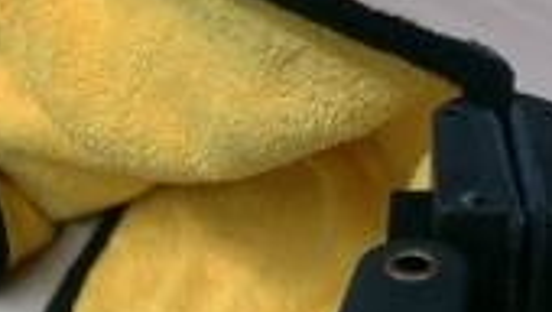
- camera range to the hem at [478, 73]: 10.3 centimeters
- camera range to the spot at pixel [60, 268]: 29.8 centimeters
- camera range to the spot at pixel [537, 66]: 30.3 centimeters
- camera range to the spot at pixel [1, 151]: 26.6 centimeters
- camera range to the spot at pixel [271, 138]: 18.2 centimeters
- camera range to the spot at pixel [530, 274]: 7.4 centimeters
